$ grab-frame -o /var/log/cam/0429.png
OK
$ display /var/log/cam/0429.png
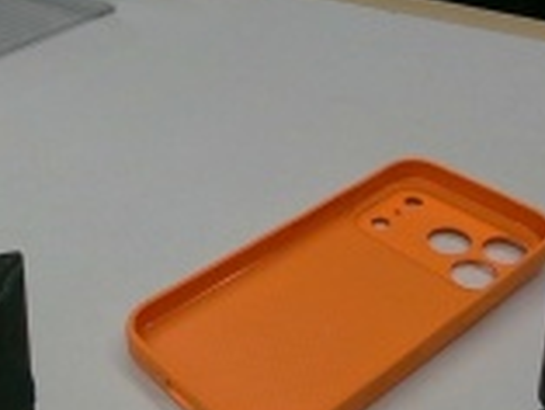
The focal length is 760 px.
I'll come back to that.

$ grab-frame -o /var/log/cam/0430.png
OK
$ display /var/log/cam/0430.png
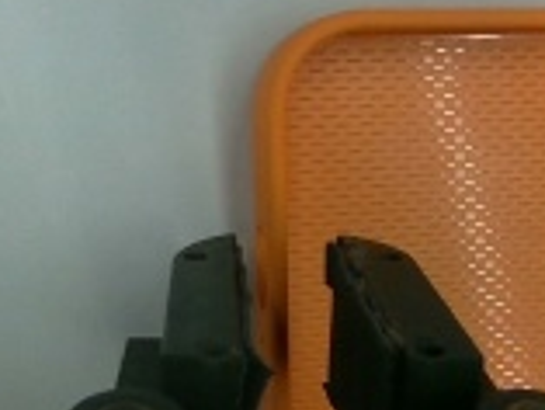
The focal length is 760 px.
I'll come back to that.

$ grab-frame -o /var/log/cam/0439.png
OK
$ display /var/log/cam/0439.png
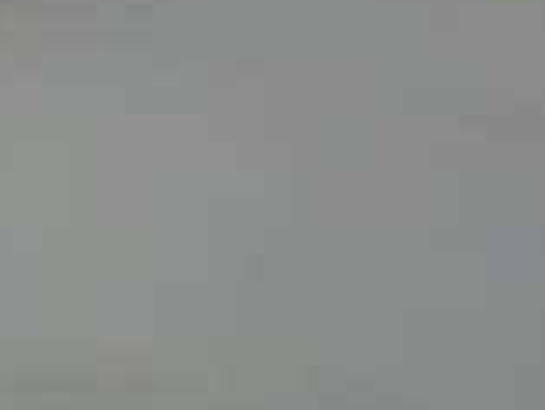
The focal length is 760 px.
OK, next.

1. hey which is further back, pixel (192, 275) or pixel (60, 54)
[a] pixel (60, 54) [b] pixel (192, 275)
[a] pixel (60, 54)
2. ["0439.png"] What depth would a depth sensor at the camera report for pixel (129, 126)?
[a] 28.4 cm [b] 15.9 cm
[a] 28.4 cm
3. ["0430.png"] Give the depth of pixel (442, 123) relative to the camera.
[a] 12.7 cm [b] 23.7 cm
[a] 12.7 cm
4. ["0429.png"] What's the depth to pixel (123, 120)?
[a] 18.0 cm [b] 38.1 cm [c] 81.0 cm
[b] 38.1 cm
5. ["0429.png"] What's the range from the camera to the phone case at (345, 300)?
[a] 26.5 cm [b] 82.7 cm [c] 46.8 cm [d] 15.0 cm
[a] 26.5 cm
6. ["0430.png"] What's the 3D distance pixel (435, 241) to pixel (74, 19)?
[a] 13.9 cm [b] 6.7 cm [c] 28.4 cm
[b] 6.7 cm
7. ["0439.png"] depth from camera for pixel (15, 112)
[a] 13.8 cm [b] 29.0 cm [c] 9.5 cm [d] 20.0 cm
[b] 29.0 cm
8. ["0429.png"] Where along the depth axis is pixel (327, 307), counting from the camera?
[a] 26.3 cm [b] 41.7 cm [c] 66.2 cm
[a] 26.3 cm
